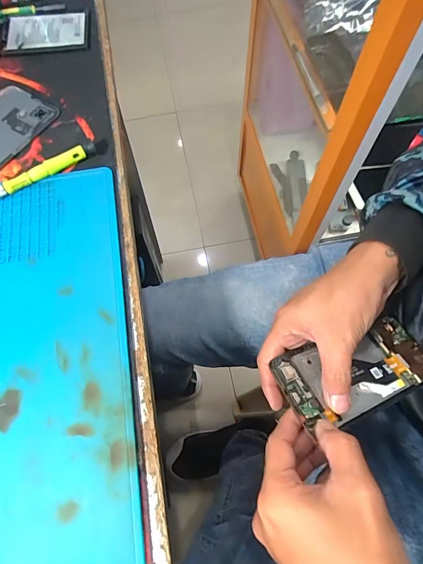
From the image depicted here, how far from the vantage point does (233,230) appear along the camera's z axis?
111.1cm

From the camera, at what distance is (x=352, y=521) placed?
0.189 metres

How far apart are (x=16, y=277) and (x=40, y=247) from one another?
31 millimetres

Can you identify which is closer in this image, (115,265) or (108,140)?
(115,265)

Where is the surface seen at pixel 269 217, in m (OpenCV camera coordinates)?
(0.157, -0.172, 0.948)

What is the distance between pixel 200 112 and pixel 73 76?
1151 mm

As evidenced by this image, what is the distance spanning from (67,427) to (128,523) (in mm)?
72

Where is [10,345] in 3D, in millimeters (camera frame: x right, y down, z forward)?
(-149, 47, 251)

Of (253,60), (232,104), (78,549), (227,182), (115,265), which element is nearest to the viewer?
(78,549)

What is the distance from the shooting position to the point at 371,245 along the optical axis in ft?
0.948

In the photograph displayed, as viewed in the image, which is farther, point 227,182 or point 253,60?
point 227,182

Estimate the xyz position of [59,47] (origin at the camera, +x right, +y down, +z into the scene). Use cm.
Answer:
(-16.4, -25.3, 38.3)

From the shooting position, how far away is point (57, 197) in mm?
309

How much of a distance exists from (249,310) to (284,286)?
0.052 meters

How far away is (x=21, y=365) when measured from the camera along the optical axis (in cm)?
24.6

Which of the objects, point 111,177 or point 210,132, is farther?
point 210,132

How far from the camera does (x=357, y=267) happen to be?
0.282 meters

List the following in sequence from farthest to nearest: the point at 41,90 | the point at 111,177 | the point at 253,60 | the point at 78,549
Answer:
the point at 253,60, the point at 41,90, the point at 111,177, the point at 78,549

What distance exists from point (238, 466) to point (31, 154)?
606 millimetres

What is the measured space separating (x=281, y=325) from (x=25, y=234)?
0.232 metres

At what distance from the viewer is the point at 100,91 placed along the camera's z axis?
0.360 meters

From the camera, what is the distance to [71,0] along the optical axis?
0.412m

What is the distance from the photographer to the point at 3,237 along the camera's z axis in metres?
0.291
